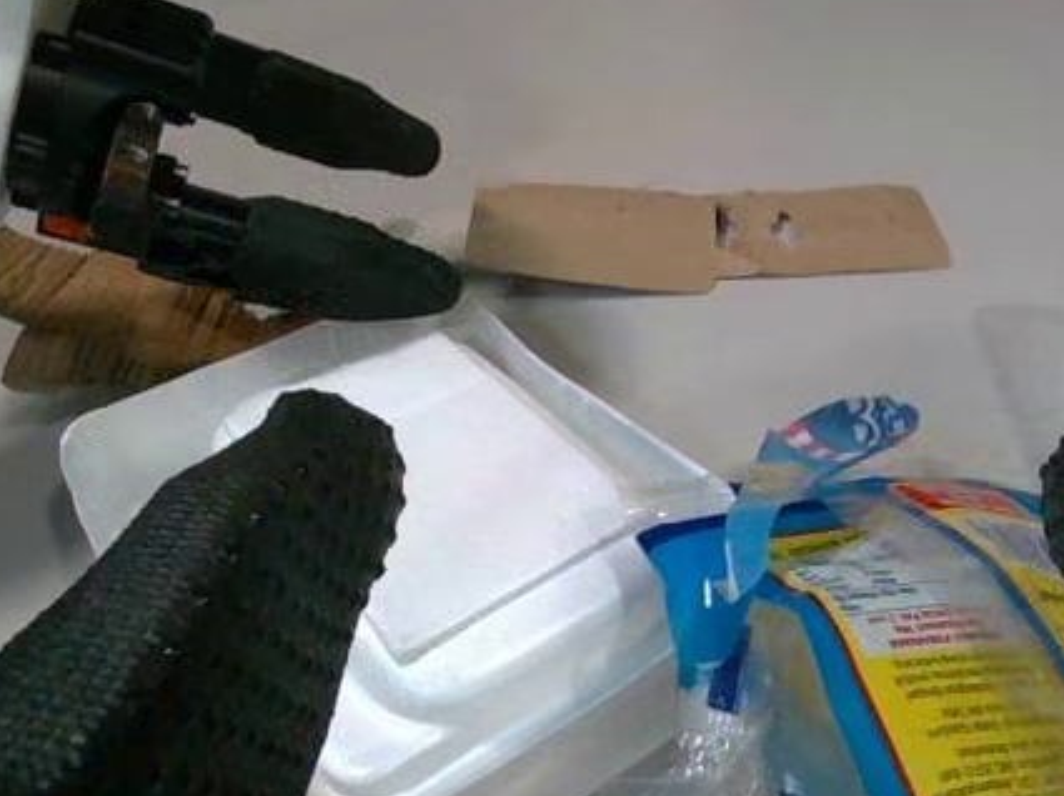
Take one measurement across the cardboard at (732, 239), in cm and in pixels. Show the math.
Physical span ≈ 15.4 cm
Edge pixels: (469, 239), (942, 239)
Apparent span = 942 − 469 = 473 px
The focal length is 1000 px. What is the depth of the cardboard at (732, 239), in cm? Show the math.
Distance = focal length × physical span / apparent span = 1000 × 15.4 / 473 = 32.6 cm
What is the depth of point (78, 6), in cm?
23.2
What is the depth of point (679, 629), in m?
0.163
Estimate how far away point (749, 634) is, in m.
0.161
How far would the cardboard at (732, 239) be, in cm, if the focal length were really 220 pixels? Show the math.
Distance = focal length × physical span / apparent span = 220 × 15.4 / 473 = 7.2 cm
